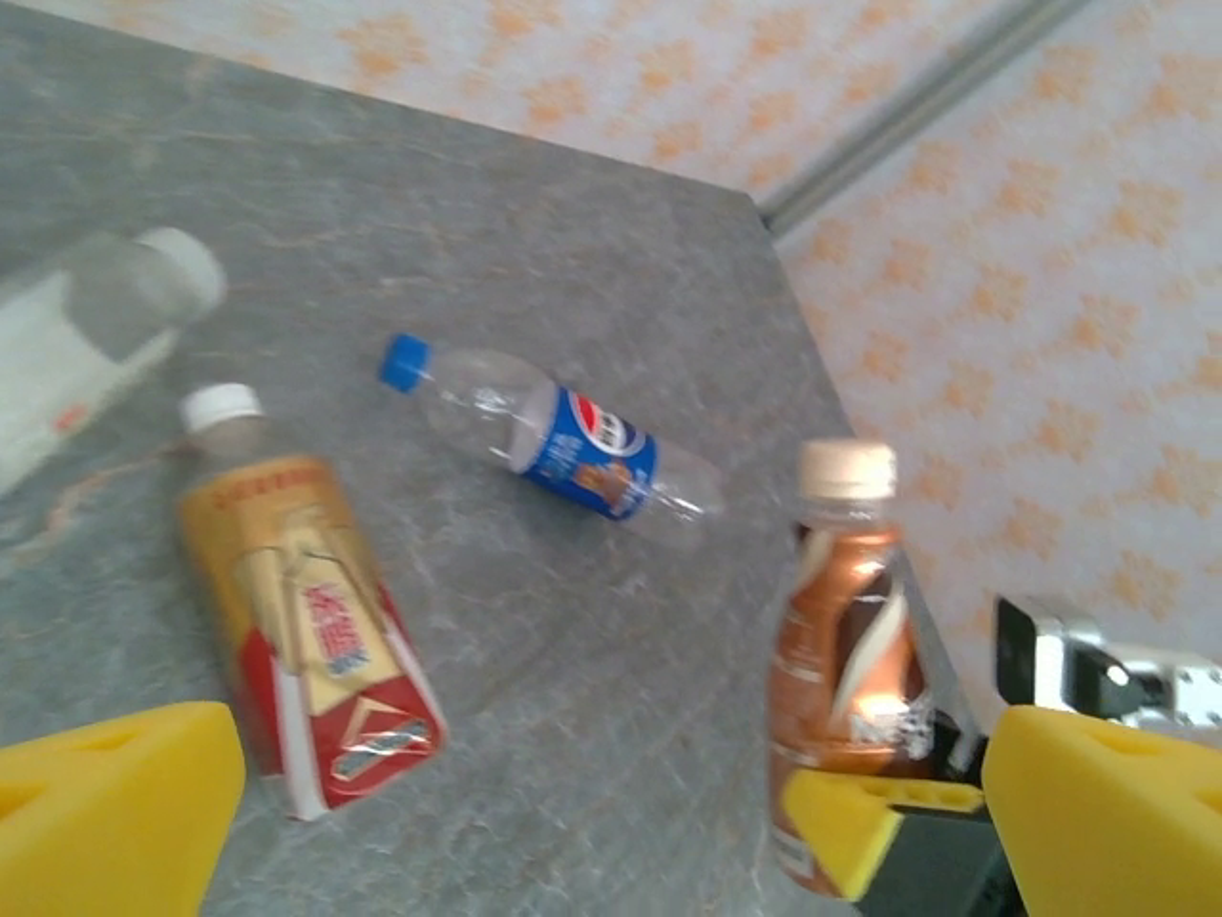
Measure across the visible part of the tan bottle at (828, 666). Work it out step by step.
Physical span ≈ 5.1 cm
Edges: (772, 666), (919, 666)
Span in pixels = 919 - 772 = 147 px
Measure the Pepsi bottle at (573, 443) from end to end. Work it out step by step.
Physical span ≈ 22.8 cm
Edges: (386, 355), (721, 513)
Span in pixels = sqrt((721 - 386)^2 + (513 - 355)^2) = 370 px
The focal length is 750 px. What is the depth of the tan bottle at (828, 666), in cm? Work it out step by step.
Depth = focal length * physical span / span in pixels = 750 * 5.1 / 147 = 26.0 cm
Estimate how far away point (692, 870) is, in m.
0.431
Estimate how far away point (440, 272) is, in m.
0.491
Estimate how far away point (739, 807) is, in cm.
47.2
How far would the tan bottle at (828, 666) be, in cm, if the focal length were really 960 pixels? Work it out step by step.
Depth = focal length * physical span / span in pixels = 960 * 5.1 / 147 = 33.3 cm
